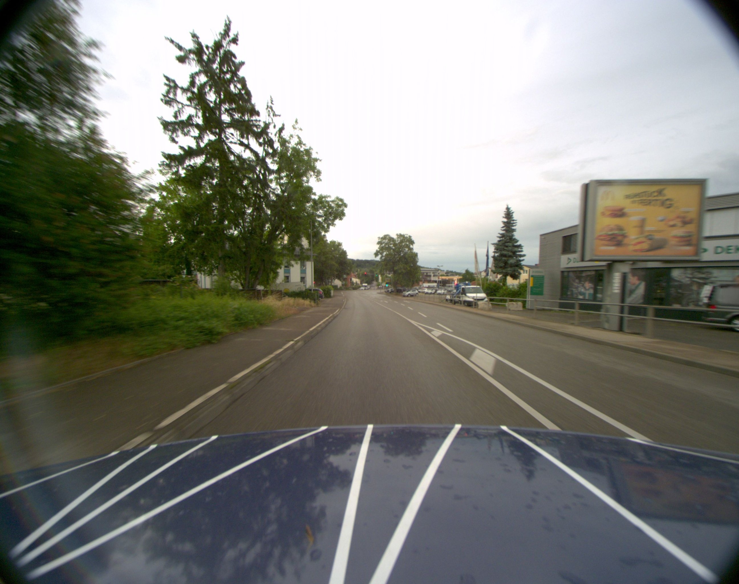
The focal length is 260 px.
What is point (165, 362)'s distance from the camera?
560cm

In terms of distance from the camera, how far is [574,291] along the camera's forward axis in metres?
20.5

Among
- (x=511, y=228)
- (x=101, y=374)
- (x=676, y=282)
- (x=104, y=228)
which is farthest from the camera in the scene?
(x=511, y=228)

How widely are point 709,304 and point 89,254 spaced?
20580 millimetres

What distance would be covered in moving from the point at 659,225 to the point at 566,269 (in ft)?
44.6

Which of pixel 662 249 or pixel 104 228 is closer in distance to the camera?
pixel 104 228

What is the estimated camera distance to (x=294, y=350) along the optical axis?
7035mm

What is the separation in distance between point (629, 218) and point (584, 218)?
1379 mm

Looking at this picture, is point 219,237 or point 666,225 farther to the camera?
point 219,237

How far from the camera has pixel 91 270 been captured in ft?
15.2

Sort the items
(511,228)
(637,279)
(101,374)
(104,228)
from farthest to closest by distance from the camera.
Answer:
(511,228) > (637,279) > (104,228) > (101,374)

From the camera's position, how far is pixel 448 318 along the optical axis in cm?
1442

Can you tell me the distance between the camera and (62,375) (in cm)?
396

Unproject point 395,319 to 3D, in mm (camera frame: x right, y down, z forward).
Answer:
(1347, 1368, 14554)

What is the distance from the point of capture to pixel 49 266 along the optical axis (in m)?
4.08

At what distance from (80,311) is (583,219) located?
14.2m

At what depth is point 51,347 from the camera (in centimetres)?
494

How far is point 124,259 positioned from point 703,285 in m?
23.6

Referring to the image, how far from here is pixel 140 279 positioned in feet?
17.8

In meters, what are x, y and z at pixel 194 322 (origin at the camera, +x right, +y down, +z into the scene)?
(-4.86, 0.76, 7.15)

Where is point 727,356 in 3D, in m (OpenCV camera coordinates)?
(10.35, 1.78, 7.53)

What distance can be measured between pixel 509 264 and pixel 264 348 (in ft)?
101
